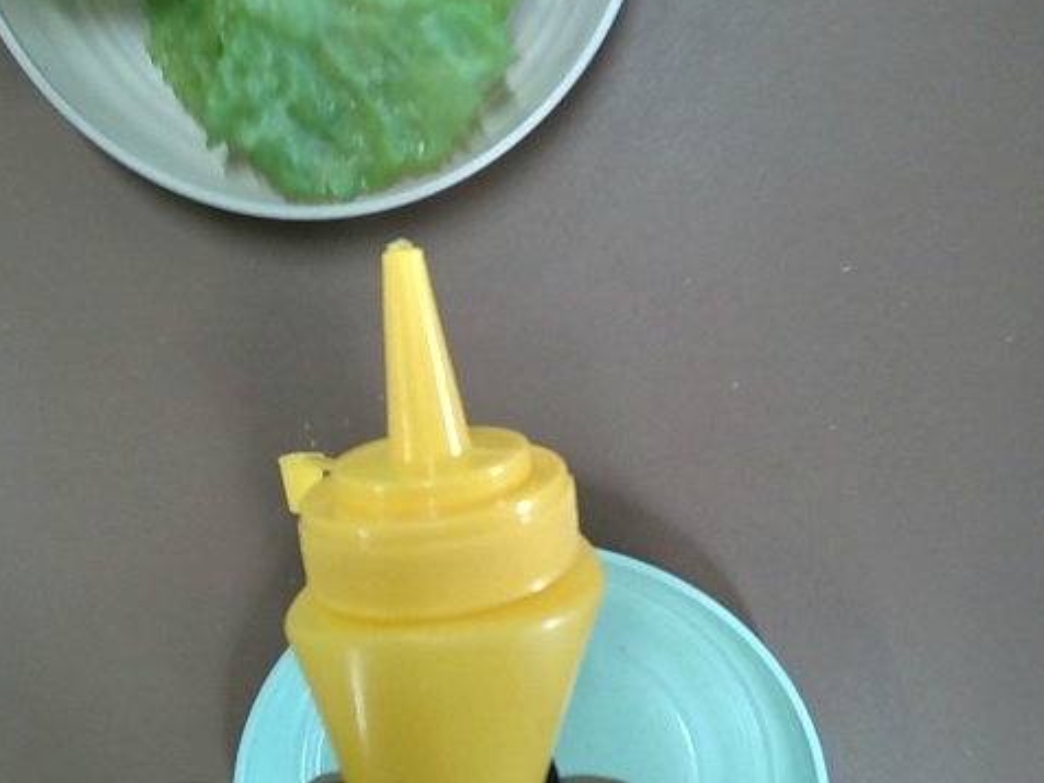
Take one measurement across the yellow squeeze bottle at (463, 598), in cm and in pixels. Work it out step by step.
Real span ≈ 3.8 cm
Edge pixels: (292, 604), (599, 595)
Span in the image = √((599 − 292)² + (604 − 595)²) = 307 px
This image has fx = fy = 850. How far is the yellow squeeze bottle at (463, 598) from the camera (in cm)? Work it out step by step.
Depth = focal length × real span / span in the image = 850 × 3.8 / 307 = 10.5 cm
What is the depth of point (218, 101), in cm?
24.0
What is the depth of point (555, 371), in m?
0.283
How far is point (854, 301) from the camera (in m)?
0.277
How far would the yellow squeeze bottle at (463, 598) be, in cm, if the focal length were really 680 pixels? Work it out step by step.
Depth = focal length × real span / span in the image = 680 × 3.8 / 307 = 8.4 cm
